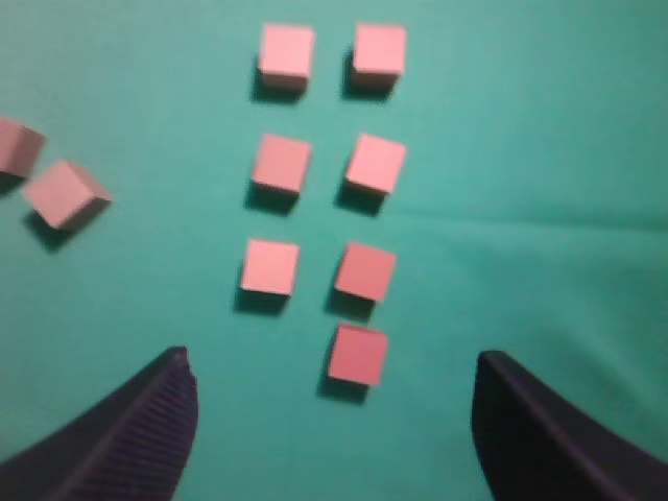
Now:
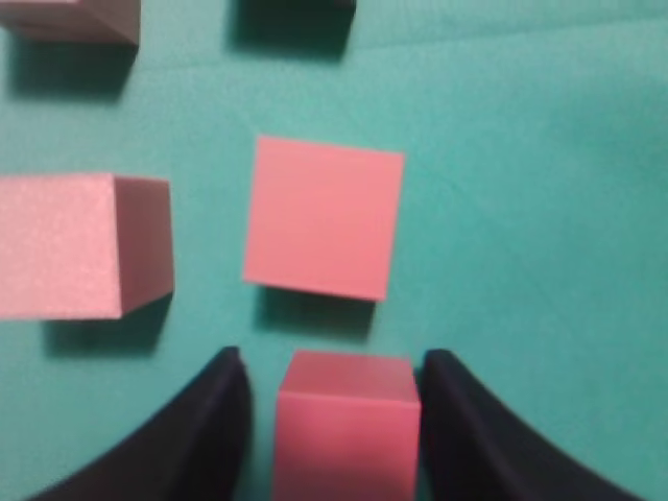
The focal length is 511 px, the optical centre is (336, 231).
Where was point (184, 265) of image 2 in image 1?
[312, 294]
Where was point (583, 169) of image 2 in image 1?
[466, 284]
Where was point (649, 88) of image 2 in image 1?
[492, 260]
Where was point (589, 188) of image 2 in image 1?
[467, 291]
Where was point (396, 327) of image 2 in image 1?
[389, 332]
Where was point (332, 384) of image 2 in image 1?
[369, 344]
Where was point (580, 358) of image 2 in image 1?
[456, 356]
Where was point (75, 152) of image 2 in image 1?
[279, 243]
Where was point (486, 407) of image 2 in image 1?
on the gripper
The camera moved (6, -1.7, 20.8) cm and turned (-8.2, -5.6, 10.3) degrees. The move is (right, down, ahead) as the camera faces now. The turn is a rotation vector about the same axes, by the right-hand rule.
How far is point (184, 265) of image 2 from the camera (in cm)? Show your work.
Match in image 1: (312, 294)
Lens distortion: small
Without the rotation = (312, 294) rotated by (8.2, 5.6, -10.3) degrees = (367, 220)
Parallax in x = 367 - 184 = 183 px
Pixels from centre = 367 - 336 = 31 px
Depth = (focal length · move right - pixels from centre · move ahead) / parallax = (511 · 6 - 31 · 20.8) / 183 = (3066 - 644.8) / 183 = 2421.2 / 183 = 13.2 cm
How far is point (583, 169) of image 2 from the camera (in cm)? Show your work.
Match in image 1: (466, 284)
Lens distortion: small
Without the rotation = (466, 284) rotated by (8.2, 5.6, -10.3) degrees = (521, 182)
Parallax in x = 521 - 583 = -62 px
Pixels from centre = 521 - 336 = 185 px
Depth = (focal length · move right - pixels from centre · move ahead) / parallax = (511 · 6 - 185 · 20.8) / (-62) = (3066 - 3848) / (-62) = -782 / (-62) = 12.6 cm
